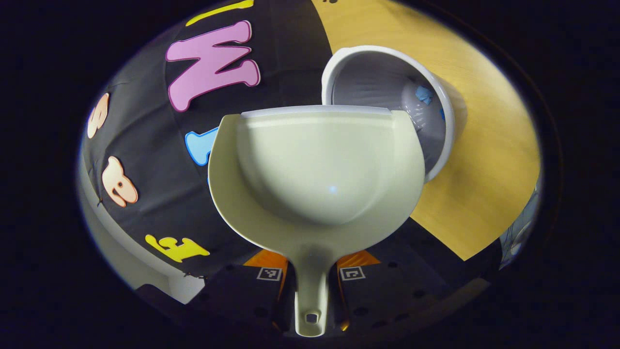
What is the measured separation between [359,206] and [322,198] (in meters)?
0.034

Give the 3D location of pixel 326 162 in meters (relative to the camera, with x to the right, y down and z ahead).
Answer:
(0.014, -0.013, 0.127)

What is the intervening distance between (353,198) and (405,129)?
8.3 cm

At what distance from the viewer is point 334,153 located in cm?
12.5

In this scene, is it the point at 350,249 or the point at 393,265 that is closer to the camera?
the point at 393,265

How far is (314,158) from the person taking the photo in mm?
127

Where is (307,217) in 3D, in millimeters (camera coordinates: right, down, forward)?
(-2, 40, 132)

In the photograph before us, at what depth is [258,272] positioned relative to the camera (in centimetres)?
6.8

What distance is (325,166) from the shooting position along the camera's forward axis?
0.127 m

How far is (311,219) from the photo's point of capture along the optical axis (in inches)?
5.19

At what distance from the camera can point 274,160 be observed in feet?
0.423

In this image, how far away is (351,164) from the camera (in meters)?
0.126

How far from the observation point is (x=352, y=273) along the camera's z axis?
0.067 metres

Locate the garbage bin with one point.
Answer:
(438, 104)

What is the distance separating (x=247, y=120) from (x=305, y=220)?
0.115 metres

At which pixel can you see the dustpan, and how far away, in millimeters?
[317,174], 128 millimeters

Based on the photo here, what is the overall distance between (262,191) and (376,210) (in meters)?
0.101

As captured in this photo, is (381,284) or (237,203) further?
(237,203)

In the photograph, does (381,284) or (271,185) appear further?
(271,185)
